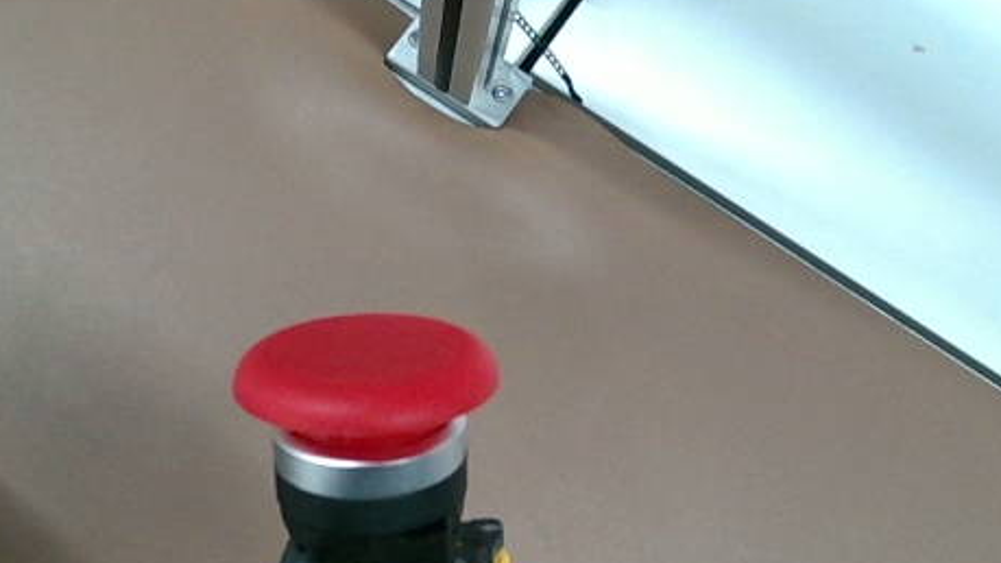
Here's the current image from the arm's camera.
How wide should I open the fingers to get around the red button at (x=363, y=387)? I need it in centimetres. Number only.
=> 4.0
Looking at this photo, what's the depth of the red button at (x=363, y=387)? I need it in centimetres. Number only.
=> 12.3
